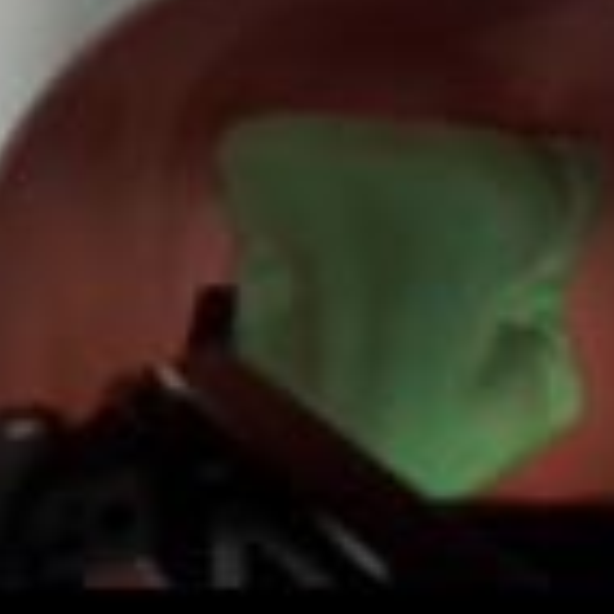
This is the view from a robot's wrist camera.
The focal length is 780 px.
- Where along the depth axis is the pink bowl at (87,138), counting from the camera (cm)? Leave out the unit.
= 15.3
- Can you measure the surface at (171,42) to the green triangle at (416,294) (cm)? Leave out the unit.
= 7.1
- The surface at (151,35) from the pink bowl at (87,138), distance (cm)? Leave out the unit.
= 2.6
